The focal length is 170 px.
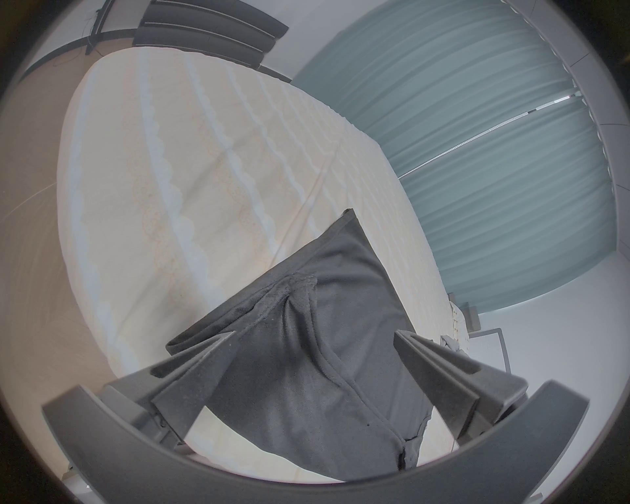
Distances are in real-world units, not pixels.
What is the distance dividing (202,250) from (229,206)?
49 millimetres

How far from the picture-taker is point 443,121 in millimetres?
962

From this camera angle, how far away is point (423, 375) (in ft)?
0.187

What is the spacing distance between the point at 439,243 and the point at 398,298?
144.7 cm

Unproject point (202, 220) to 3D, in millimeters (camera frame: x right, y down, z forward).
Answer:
(-89, -25, 120)

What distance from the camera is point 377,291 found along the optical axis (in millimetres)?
271

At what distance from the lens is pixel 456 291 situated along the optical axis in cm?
146.9

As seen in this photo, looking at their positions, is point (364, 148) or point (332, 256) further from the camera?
point (364, 148)

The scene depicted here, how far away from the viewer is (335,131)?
452 mm

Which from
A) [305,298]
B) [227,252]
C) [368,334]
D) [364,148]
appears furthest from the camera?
[364,148]

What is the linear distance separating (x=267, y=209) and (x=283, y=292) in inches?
3.42

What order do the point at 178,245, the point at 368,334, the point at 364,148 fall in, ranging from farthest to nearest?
the point at 364,148
the point at 368,334
the point at 178,245

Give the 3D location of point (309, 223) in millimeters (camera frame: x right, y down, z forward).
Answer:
(-5, -36, 216)

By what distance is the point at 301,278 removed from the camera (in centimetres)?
16.5

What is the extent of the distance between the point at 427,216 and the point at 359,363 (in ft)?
5.149

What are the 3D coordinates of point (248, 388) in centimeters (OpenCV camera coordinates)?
(-4.6, 9.6, 9.5)

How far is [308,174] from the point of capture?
25.4 cm

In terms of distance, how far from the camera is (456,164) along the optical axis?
1047 mm

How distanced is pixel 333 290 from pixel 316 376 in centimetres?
9.3

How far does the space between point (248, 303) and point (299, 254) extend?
0.250 ft

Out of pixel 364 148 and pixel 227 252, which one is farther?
pixel 364 148

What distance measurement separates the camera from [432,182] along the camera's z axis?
121.4 centimetres

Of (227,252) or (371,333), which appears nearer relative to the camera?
(227,252)
